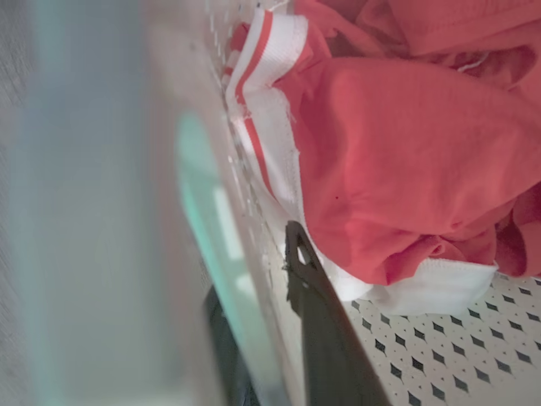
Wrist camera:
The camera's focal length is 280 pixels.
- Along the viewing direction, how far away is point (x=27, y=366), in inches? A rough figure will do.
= 16
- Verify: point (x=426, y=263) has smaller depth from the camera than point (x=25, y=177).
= yes
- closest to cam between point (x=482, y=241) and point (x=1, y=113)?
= point (x=482, y=241)
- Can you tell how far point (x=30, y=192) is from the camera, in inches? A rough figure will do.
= 13
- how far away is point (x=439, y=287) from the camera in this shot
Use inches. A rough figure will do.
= 6
